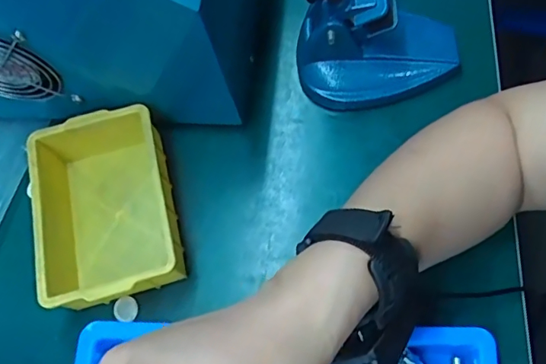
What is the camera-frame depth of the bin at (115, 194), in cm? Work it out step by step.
Opposite edges: (82, 114), (116, 299)
Real span across the view ≈ 15.2 cm
Span in the image = sqrt((116 - 82)^2 + (299 - 114)^2) = 188 px
Focal length ≈ 490 px
Depth = focal length * real span / span in the image = 490 * 15.2 / 188 = 39.6 cm
